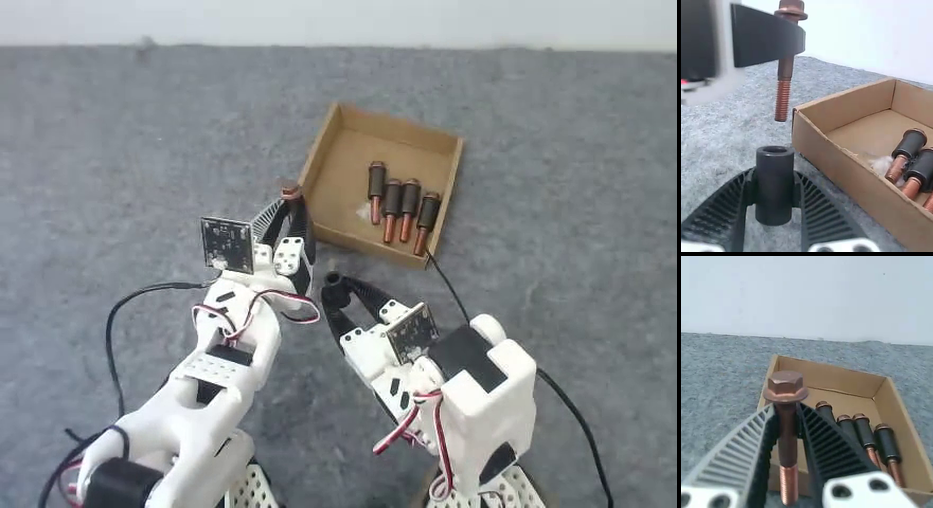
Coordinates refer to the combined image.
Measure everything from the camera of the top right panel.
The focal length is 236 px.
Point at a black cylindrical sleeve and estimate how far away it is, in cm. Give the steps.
Location: (774, 194)
Opposite edges: (773, 225), (775, 146)
Size in the image = sqrt((775 - 773)^2 + (225 - 146)^2) = 79 px
True size: about 4.0 cm
Depth = focal length * true size / size in the image = 236 * 4.0 / 79 = 11.9 cm
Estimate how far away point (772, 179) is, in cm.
11.4
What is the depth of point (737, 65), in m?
0.086
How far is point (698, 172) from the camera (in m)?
0.203
